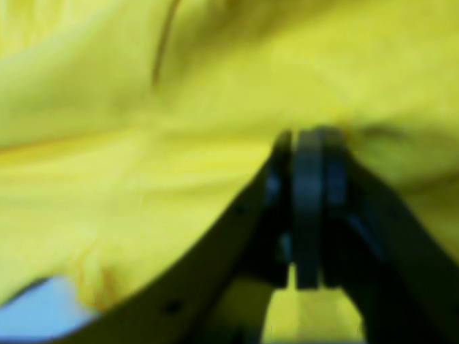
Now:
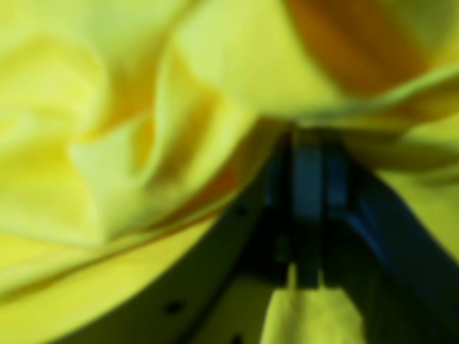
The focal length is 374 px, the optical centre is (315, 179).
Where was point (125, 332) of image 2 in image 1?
on the gripper
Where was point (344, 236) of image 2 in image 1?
on the gripper
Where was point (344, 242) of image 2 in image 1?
on the gripper
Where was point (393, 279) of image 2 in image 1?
on the gripper
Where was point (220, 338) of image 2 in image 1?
on the gripper
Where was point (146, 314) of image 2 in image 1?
on the gripper
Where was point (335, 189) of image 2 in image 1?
on the gripper
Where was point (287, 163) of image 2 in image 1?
on the gripper
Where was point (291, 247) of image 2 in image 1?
on the gripper
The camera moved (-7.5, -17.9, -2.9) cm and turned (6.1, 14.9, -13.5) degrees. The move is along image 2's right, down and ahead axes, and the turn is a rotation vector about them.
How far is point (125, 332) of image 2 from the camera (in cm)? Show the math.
Match in image 1: it moves with the camera, so can't triangulate
Depth by eye ≈ 5.3 cm
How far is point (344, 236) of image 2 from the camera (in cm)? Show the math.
Match in image 1: it moves with the camera, so can't triangulate
Depth by eye ≈ 8.9 cm
